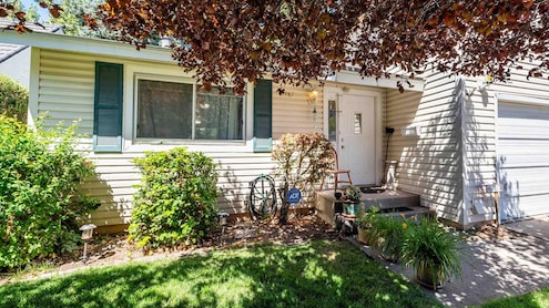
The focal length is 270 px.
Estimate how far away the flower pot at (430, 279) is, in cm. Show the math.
Edges: (415, 278), (444, 278)
Actual span: about 31.9 cm
Apparent span = 444 - 415 = 29 px
Distance from the camera = focal length * actual span / apparent span = 270 * 31.9 / 29 = 297.0 cm
